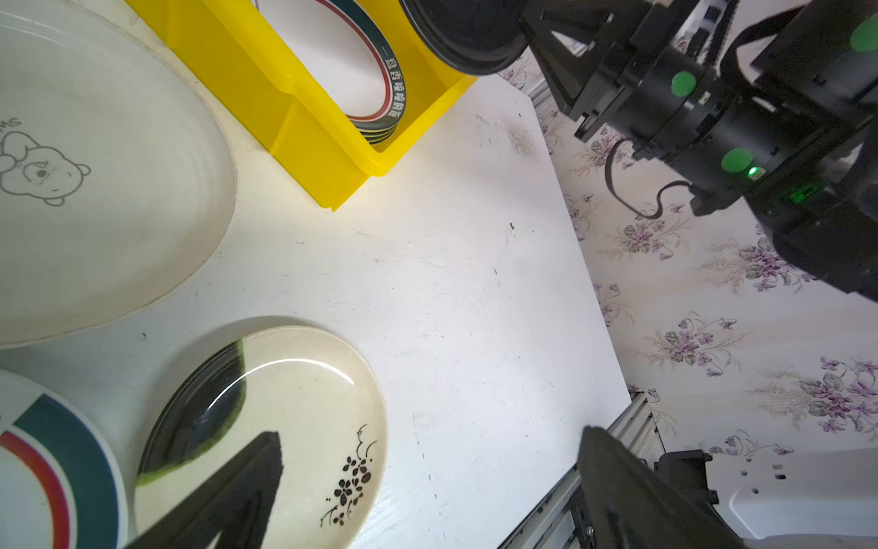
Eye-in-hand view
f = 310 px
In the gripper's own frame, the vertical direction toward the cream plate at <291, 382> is down.
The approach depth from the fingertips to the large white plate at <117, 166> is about 15.0 cm.
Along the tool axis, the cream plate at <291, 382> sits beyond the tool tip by 11.2 cm.
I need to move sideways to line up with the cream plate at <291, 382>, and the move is 10.4 cm to the left.
